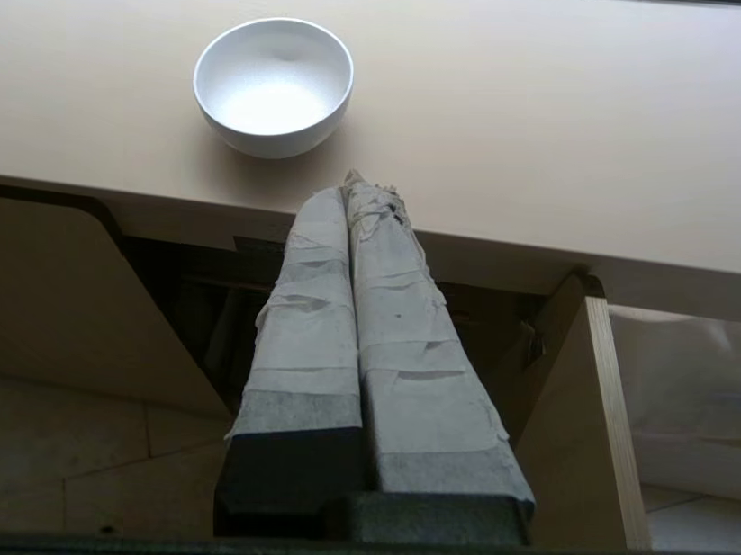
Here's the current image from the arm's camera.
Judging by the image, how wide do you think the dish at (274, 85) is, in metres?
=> Width-wise, the dish at (274, 85) comes in at 0.113 metres.
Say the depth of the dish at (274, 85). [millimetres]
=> The camera sees the dish at (274, 85) at a depth of 459 millimetres.
